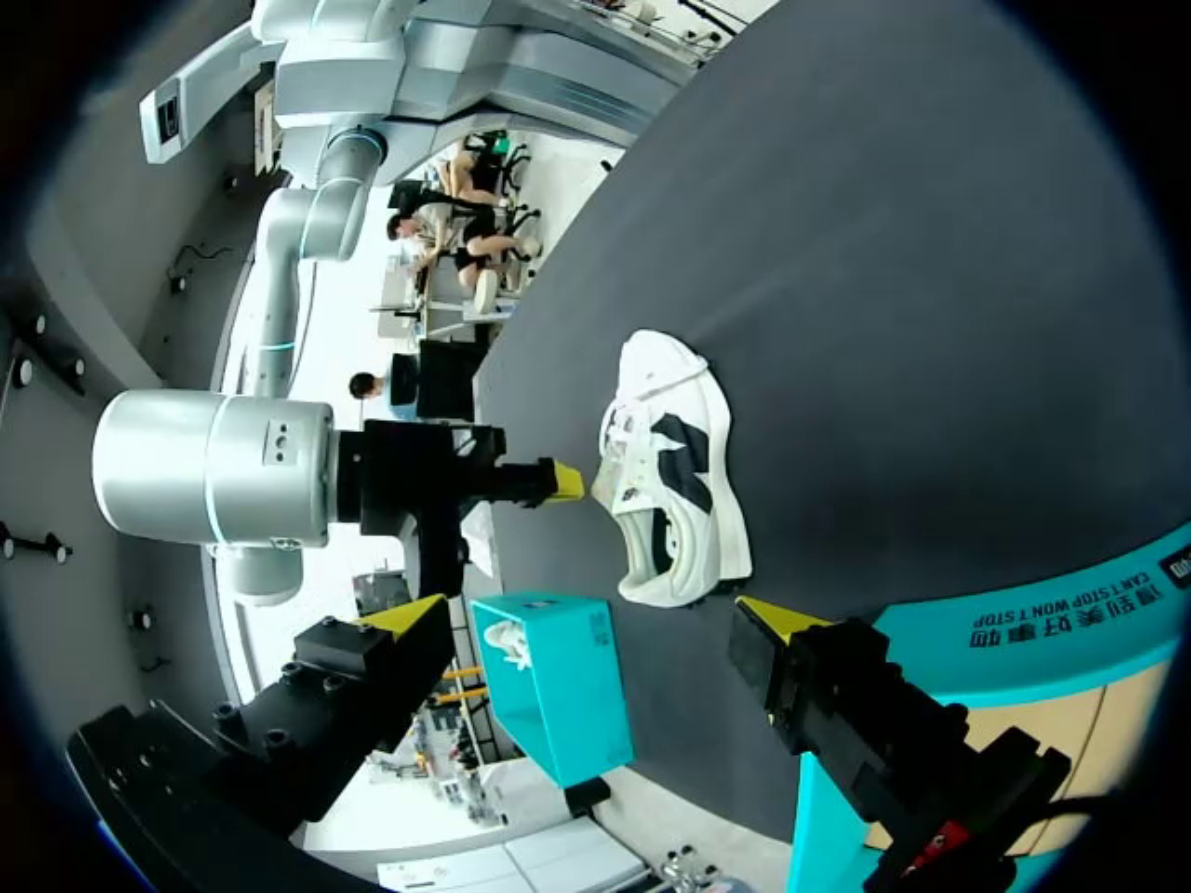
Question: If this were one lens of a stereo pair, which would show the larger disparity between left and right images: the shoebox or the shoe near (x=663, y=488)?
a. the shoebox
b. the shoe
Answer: b. the shoe

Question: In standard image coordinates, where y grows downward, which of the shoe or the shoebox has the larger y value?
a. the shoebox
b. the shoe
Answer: a. the shoebox

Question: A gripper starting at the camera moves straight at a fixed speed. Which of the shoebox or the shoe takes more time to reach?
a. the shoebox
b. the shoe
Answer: a. the shoebox

